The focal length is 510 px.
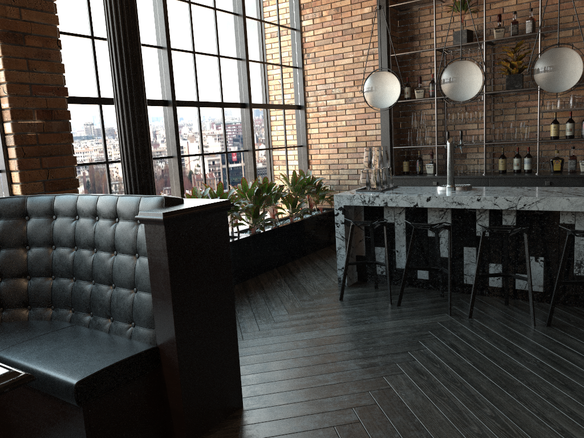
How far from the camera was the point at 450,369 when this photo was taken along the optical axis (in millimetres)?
3077

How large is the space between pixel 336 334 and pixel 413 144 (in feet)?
11.4

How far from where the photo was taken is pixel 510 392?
2.78 metres

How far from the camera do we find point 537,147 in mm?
5547

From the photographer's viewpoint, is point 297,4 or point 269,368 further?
point 297,4

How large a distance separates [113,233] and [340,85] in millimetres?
4716

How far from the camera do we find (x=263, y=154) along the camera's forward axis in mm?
6430

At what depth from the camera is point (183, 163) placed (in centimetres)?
530

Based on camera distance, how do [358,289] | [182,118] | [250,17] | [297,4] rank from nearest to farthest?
[358,289], [182,118], [250,17], [297,4]

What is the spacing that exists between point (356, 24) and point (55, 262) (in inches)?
196

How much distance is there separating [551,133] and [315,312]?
3449 millimetres

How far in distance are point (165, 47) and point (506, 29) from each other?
386 cm

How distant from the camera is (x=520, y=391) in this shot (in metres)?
2.78

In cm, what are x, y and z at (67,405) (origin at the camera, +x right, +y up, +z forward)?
(-97, -81, 219)

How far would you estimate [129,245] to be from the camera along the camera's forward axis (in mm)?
2580

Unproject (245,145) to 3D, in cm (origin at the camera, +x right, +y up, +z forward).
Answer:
(-56, 90, 613)

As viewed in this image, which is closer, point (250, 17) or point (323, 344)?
point (323, 344)

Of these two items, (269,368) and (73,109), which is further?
(73,109)

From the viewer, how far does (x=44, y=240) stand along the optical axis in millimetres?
2932

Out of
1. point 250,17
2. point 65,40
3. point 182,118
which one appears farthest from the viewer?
point 250,17

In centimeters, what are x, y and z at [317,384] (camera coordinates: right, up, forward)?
(15, -98, 300)

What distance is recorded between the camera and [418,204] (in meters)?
4.35

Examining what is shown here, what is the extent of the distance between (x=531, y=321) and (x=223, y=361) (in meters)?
2.35
